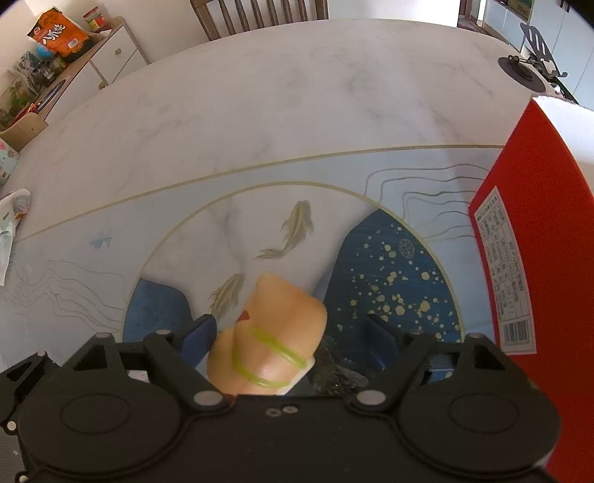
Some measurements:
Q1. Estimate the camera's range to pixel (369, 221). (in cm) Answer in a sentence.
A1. The camera is 18.2 cm from pixel (369, 221).

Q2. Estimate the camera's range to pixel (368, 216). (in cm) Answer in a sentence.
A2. The camera is 18.3 cm from pixel (368, 216).

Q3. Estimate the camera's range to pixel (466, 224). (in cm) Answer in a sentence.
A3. The camera is 16.8 cm from pixel (466, 224).

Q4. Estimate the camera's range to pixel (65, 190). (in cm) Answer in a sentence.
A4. The camera is 27.1 cm from pixel (65, 190).

